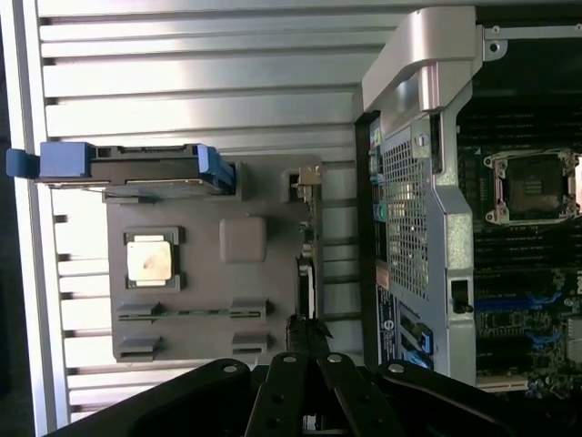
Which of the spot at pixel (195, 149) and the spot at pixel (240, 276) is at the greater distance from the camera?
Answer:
spot at pixel (240, 276)
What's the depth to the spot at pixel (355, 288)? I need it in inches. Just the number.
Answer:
14.8
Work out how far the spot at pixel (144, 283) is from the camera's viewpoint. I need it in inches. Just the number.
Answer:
13.8
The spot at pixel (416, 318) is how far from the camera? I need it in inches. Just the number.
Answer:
10.2
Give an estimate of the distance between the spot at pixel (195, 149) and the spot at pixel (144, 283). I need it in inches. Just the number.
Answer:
7.6
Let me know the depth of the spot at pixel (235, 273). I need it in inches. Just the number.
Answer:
14.5
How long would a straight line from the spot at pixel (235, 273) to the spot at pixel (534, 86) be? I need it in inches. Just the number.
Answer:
13.2
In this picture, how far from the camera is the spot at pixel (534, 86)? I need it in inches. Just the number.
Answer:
12.9
